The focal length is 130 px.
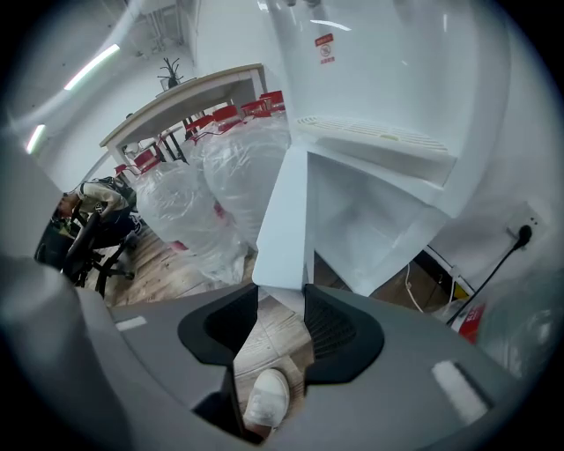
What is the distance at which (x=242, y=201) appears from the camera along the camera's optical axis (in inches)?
14.25

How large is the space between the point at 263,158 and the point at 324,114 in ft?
0.596

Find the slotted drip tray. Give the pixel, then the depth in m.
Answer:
(374, 136), 0.104 m

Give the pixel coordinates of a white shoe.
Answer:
(263, 397)

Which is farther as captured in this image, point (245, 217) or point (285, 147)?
point (245, 217)

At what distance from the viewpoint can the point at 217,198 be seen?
1.194 ft

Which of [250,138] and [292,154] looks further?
[250,138]

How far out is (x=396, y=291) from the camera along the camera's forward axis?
0.332 m

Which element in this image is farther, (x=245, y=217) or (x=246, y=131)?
(x=245, y=217)

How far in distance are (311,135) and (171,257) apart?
917mm

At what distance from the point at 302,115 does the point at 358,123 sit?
0.121m

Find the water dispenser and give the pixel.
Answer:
(388, 89)

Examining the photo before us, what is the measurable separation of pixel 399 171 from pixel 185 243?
1.762 ft

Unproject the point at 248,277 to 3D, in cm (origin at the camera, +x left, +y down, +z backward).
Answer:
(13.6, 22.3, -49.1)

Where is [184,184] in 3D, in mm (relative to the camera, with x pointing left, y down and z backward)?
(284, -106, -324)

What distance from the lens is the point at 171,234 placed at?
340 mm

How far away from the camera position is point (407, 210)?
12.6cm

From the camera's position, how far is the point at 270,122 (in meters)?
0.285

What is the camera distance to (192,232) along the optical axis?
0.374 m

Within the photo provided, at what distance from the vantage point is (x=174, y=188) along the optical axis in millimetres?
307
